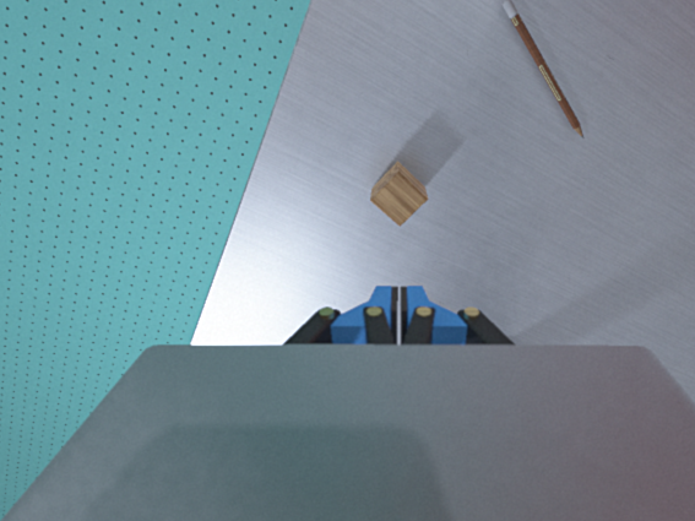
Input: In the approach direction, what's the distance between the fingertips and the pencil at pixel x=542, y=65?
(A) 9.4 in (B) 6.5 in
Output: (A) 9.4 in
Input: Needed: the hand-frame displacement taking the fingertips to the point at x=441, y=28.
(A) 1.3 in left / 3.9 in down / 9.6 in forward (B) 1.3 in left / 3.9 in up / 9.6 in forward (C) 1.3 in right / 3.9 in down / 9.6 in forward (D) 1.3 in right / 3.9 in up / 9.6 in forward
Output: (D) 1.3 in right / 3.9 in up / 9.6 in forward
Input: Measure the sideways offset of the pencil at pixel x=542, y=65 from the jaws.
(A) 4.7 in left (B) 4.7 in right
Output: (B) 4.7 in right
